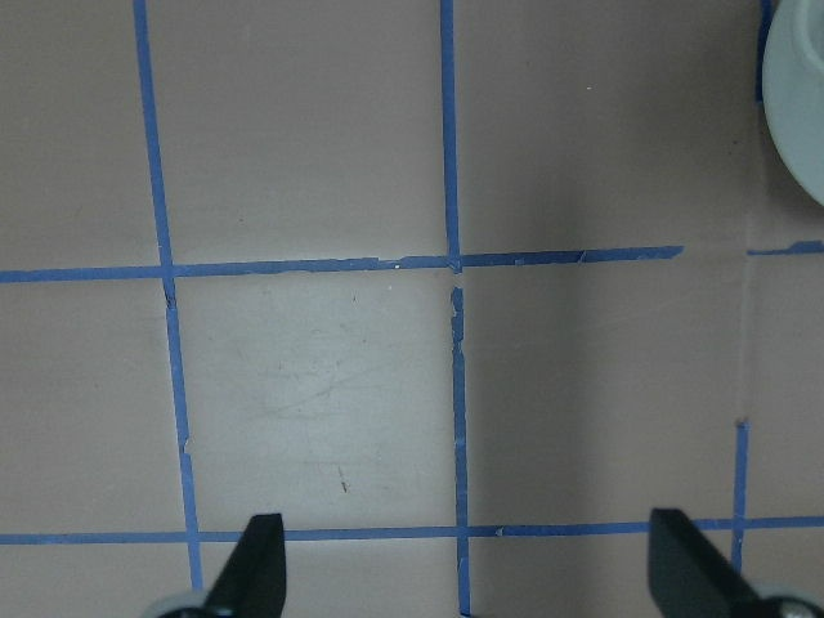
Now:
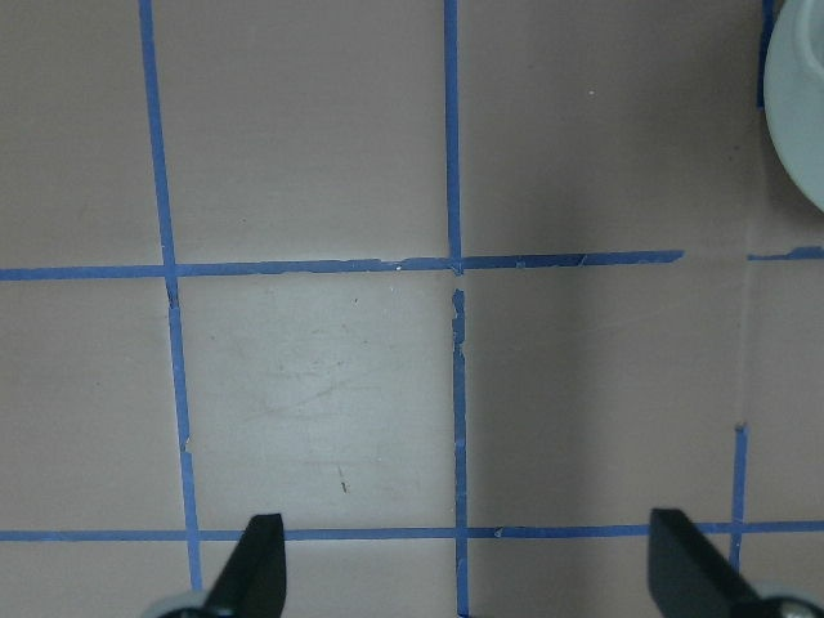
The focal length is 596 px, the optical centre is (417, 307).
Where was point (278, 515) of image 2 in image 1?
on the gripper
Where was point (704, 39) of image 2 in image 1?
[702, 33]
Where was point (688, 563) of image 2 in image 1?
on the gripper
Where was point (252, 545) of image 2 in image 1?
on the gripper
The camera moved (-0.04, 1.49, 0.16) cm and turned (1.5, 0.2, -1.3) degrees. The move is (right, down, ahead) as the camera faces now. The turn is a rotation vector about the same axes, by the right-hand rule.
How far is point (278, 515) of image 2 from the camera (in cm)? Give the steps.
Same point in image 1: it moves with the camera, so can't triangulate
Depth by eye ≈ 14.2 cm
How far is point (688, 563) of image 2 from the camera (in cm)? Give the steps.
Same point in image 1: it moves with the camera, so can't triangulate
Depth by eye ≈ 12.3 cm
